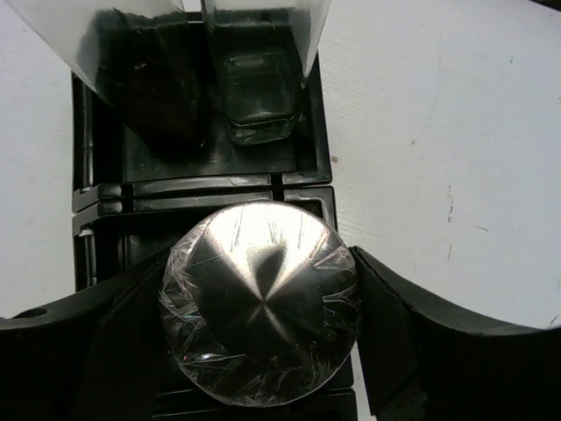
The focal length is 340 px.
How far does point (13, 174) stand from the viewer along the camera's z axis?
0.897 ft

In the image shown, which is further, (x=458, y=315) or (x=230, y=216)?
(x=230, y=216)

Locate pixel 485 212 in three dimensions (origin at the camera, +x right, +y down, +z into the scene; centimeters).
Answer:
(18.0, -0.3, 30.0)

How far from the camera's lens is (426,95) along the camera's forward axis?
310mm

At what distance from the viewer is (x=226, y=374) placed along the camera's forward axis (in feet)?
0.363

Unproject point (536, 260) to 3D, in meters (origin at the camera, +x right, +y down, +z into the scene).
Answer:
(0.224, 0.039, 0.298)

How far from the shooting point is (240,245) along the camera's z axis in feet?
0.379

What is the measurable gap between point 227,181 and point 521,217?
0.870 feet

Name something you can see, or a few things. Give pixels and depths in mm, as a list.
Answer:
- silver-lidded jar [259,307]: 110 mm

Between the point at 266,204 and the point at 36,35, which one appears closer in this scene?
the point at 266,204

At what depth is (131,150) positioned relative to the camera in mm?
283

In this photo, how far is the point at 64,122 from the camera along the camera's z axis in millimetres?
282

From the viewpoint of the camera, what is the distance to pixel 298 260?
0.114 meters

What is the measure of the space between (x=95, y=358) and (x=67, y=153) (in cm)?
25.7

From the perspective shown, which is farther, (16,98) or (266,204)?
(16,98)

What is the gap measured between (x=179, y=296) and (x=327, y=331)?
50mm

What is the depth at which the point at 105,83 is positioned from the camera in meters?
0.177

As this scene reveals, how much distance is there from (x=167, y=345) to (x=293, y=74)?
0.157 metres
